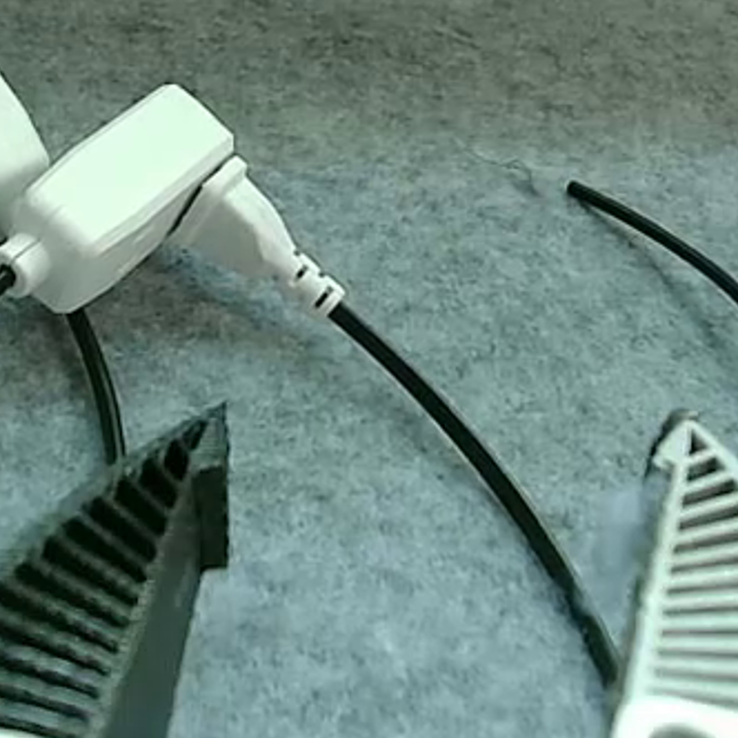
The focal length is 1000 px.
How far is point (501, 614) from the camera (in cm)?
19.4
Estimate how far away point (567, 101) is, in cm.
33.5
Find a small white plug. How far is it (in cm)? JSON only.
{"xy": [103, 207], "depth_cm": 18.9}
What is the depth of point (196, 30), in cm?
30.5
